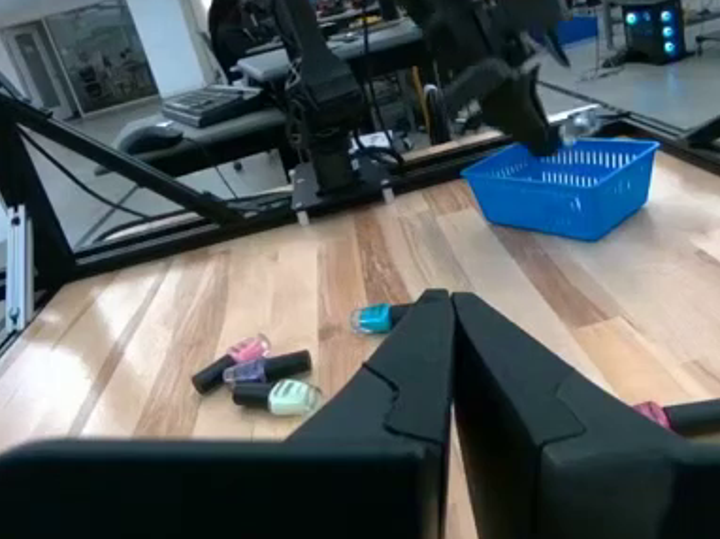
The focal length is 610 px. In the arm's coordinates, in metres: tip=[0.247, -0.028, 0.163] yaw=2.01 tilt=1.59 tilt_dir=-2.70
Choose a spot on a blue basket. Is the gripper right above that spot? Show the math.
Blue basket: pixel (570, 193)
Spot straight below the gripper: below the image
Gap right in the image ≈ 0.104 m
Gap up in the image ≈ 0.382 m
Image right, in the arm's axes = (cos(yaw), sin(yaw)) = (cos(2.01), sin(2.01)) = (-0.425, 0.905)
Image up, in the arm's axes = (-sin(yaw), cos(yaw)) = (-0.905, -0.425)
Move = gap right × image right + gap up × image up = 0.104 × (-0.425, 0.905) + 0.382 × (-0.905, -0.425) = (-0.390, -0.068) m
Target = tip + move = (0.247, -0.028) + (-0.390, -0.068) = (-0.143, -0.096) m
Length of the move = √((-0.390)² + (-0.068)²) = 0.396 m
Lined up (within 0.02 m)? 0.396 ≥ 0.02, so no
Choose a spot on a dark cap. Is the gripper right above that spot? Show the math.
Dark cap: pixel (251, 394)
Spot straight below the gripper: below the image
Gap right in the image ≈ -0.153 m
Gap up in the image ≈ 0.249 m
Image right, in the arm's axes = (cos(yaw), sin(yaw)) = (cos(2.01), sin(2.01)) = (-0.425, 0.905)
Image up, in the arm's axes = (-sin(yaw), cos(yaw)) = (-0.905, -0.425)
Move = gap right × image right + gap up × image up = -0.153 × (-0.425, 0.905) + 0.249 × (-0.905, -0.425) = (-0.160, -0.244) m
Target = tip + move = (0.247, -0.028) + (-0.160, -0.244) = (0.087, -0.272) m
Length of the move = √((-0.160)² + (-0.244)²) = 0.292 m
Lined up (within 0.02 m)? 0.292 ≥ 0.02, so no
